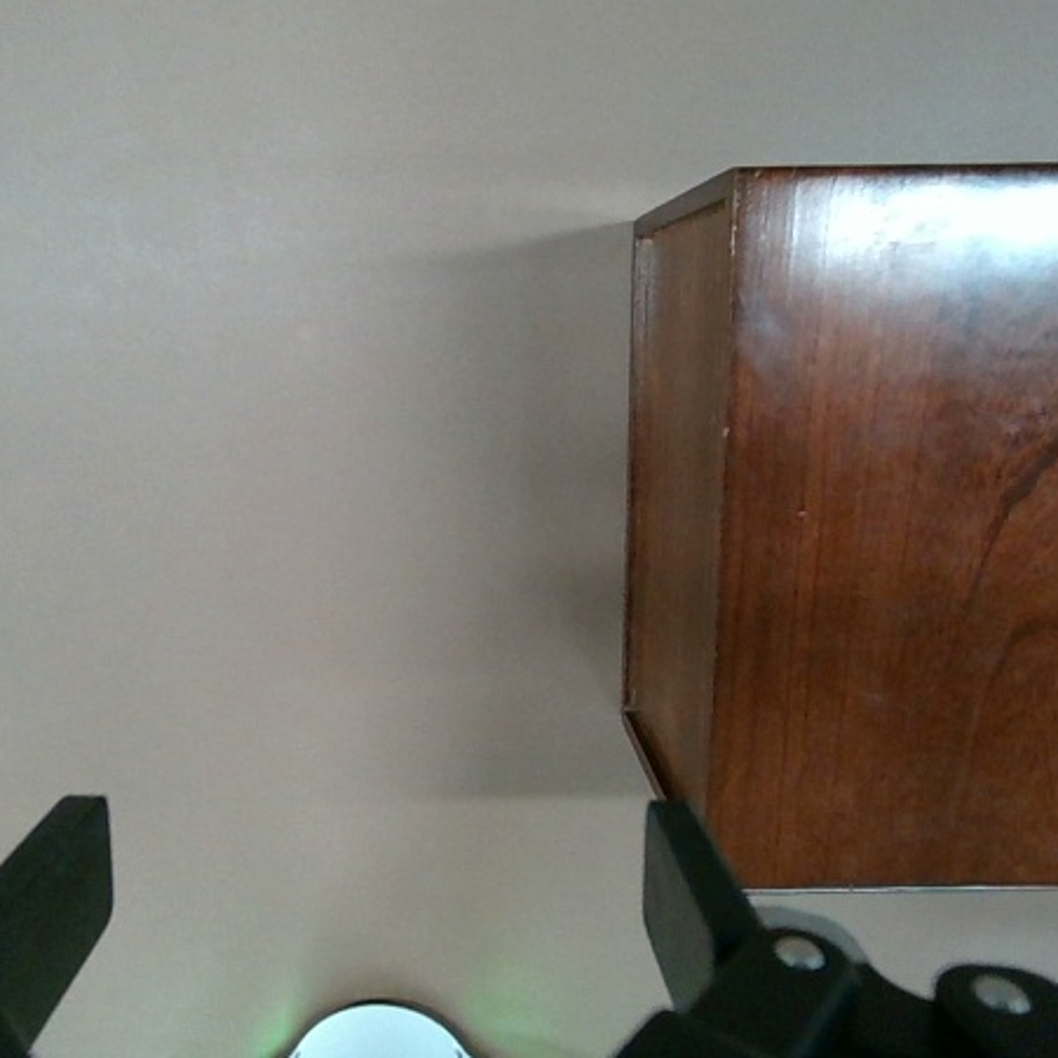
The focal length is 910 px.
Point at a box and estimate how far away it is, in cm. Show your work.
Pixel: (920, 521)
Endpoints: (899, 167), (899, 883)
Size in the image = 883 - 167 = 716 px
Actual size: about 33.7 cm
Distance from the camera = focal length * actual size / size in the image = 910 * 33.7 / 716 = 42.8 cm
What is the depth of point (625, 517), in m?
0.625
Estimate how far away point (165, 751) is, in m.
0.662
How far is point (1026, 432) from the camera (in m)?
0.403
